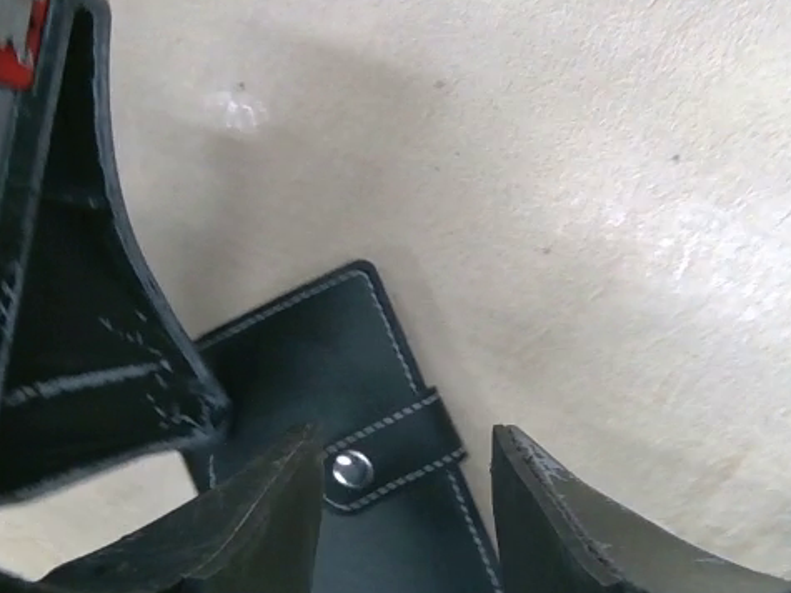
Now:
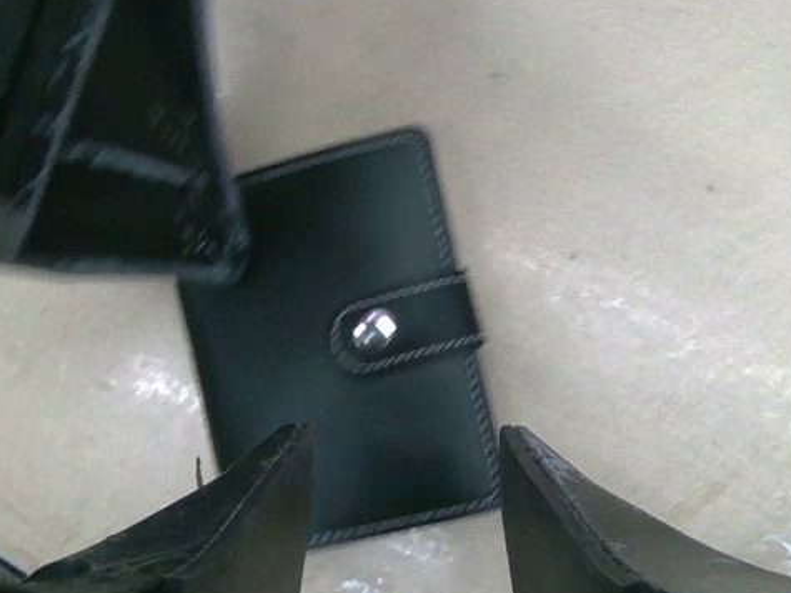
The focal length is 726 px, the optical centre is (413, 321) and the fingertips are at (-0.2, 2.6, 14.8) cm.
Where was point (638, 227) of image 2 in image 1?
[608, 211]
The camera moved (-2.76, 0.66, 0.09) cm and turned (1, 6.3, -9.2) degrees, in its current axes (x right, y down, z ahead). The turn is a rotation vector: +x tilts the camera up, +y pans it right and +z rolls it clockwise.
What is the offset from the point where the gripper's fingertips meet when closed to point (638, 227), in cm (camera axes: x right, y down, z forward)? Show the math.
In image 1: (608, 211)
Lens distortion: small
Corrected for the turn = (608, 211) rotated by (-1, -6.3, 9.2) degrees = (538, 252)
Shift in x = 538 - 638 = -100 px
Pixels from centre = 538 - 413 = 125 px
Depth = (focal length * move right - pixels from centre * move ahead) / shift = (726 * (-2.76) - 125 * 0.09) / (-100) = (-2003.76 - 11.25) / (-100) = -2015.01 / (-100) = 20.2 cm
Right of the camera = (x - centre x) * depth / focal length = (638 - 413) * 20.2 / 726 = 6.3 cm
Down from the camera = (y - centre y) * depth / focal length = (227 - 321) * 20.2 / 726 = -2.6 cm
From the fingertips = (right, down, depth) - fingertips = (6.3, -2.6, 20.2) - (-0.2, 2.6, 14.8) = (6.5, -5.2, 5.4) cm
Would the fingertips close on that exact spot? no
